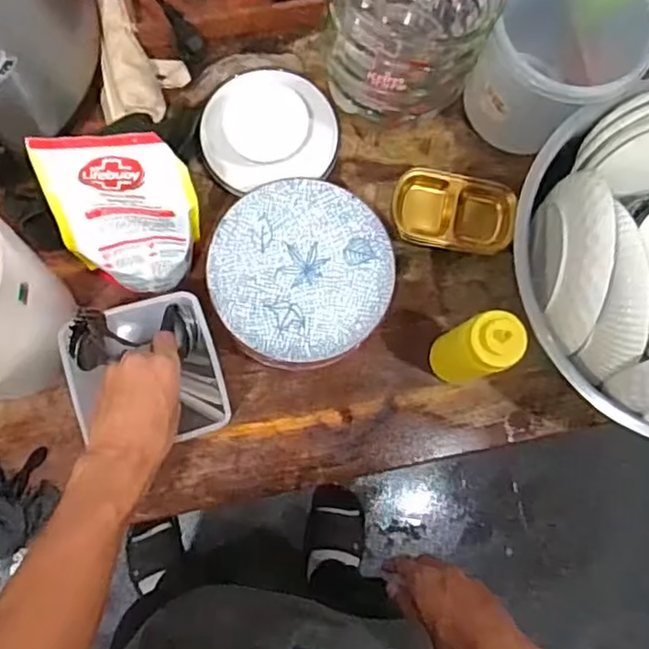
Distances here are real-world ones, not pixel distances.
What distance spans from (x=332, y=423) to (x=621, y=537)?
1.319m

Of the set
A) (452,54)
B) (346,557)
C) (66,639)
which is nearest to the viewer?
(66,639)

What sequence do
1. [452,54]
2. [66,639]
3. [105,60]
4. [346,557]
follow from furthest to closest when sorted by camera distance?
[346,557] → [105,60] → [452,54] → [66,639]

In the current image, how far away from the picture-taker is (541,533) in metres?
1.473

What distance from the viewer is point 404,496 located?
1.466m

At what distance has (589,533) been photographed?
68.85 inches

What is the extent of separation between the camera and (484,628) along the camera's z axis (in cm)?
52.9

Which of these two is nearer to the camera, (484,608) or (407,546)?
(484,608)

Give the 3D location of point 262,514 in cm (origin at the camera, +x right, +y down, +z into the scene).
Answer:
(-13.7, 41.9, 141.9)

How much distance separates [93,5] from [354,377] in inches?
20.51

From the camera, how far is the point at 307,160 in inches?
31.48

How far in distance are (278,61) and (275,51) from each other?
0.056 feet

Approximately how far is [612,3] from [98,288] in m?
0.658

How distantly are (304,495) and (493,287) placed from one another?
809 millimetres

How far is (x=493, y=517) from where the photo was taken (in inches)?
58.28

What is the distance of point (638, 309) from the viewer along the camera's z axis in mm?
611

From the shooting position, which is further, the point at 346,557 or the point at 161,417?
the point at 346,557

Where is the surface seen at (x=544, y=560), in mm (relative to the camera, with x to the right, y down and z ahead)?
(489, 526, 1452)

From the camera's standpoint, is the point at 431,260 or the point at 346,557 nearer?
the point at 431,260

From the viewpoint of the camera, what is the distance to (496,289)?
78.5cm

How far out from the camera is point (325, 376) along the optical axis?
76.5 cm

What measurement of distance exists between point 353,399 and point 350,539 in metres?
0.766

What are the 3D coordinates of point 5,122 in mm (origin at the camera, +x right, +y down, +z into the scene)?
(-329, -208, 674)
